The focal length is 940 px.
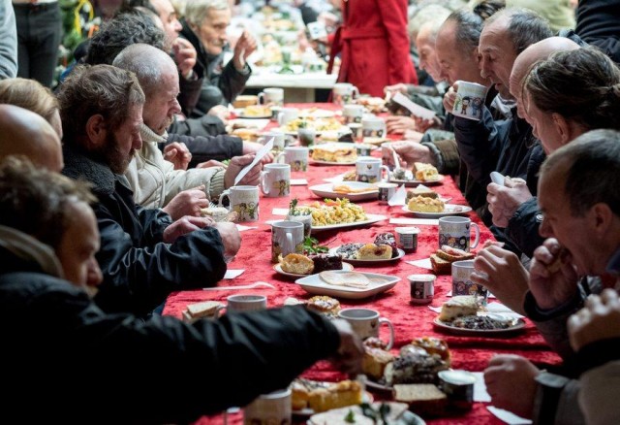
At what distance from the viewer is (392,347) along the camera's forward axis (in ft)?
7.13

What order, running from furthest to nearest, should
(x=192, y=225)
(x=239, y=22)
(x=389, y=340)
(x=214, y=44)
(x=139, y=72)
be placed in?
(x=239, y=22) > (x=214, y=44) > (x=139, y=72) > (x=192, y=225) > (x=389, y=340)

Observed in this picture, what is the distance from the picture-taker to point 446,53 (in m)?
4.78

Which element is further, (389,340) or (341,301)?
(341,301)

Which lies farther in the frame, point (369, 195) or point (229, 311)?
point (369, 195)

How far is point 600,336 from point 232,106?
18.9ft

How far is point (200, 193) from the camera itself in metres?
3.51

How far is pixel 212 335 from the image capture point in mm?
1514

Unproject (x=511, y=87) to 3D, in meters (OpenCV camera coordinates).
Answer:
(0.71, -0.44, 3.30)

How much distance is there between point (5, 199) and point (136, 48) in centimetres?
219

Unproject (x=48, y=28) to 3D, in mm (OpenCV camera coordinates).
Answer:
(-1957, -1376, 7066)

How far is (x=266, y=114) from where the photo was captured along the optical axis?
6504mm

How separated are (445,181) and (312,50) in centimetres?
530

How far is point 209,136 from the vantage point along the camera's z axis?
493 centimetres

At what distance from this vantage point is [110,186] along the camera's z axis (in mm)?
2727

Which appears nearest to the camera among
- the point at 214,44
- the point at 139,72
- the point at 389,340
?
the point at 389,340

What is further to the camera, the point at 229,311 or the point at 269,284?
the point at 269,284

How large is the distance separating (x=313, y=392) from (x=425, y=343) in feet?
1.07

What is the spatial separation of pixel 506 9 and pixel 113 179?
2.00m

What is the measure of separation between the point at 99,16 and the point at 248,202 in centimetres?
729

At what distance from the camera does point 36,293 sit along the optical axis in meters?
1.40

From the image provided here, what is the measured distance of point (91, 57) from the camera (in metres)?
4.17

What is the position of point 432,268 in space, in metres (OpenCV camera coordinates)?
(0.37, 0.17, 2.85)
